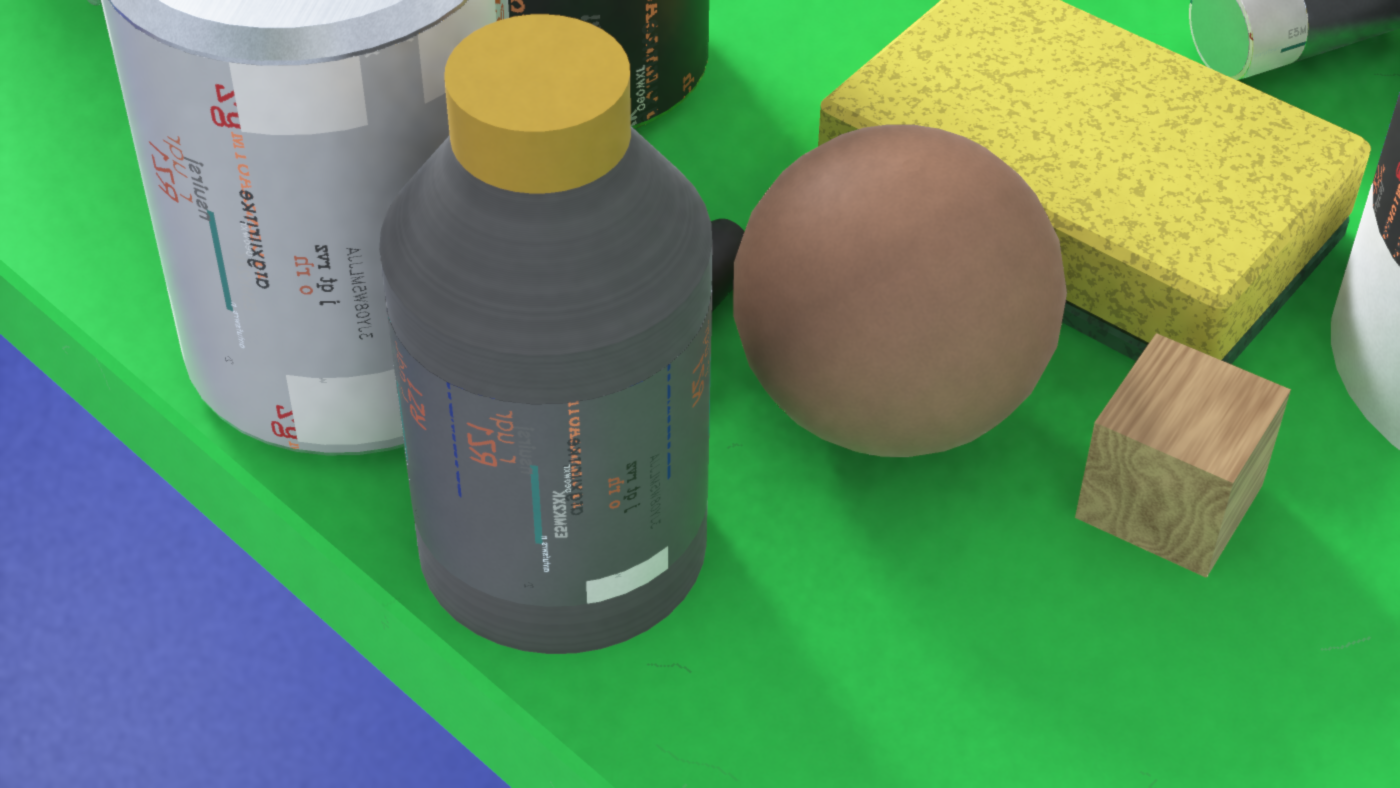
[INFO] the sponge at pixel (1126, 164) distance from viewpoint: 48.5 cm.
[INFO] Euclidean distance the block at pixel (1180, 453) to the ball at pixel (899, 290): 6.4 cm.
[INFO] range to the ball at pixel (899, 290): 41.7 cm.
